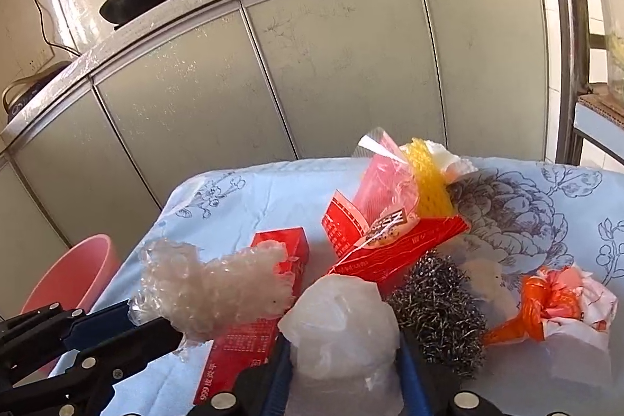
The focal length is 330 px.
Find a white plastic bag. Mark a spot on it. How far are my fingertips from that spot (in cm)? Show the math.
Where the fingertips would meet: at (346, 346), depth ≈ 12.9 cm
White plastic bag: at (343, 325), depth ≈ 10.4 cm
Forward = object depth - fingertip depth = 10.4 - 12.9 = -2.5 cm
Right of the fingertips ≈ -0.1 cm
Down from the fingertips ≈ -1.4 cm
Straight-line distance = √(forward² + right² + down²) = √((-2.5)² + (-0.1)² + (-1.4)²) = 2.9 cm
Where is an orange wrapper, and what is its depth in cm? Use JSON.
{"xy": [560, 304], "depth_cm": 12.6}
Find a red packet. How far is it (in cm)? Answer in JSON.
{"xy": [386, 235], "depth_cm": 16.4}
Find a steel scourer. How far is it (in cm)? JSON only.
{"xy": [436, 314], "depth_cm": 14.4}
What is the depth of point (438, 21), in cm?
60.0
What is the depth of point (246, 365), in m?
0.163
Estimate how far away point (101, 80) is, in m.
0.520
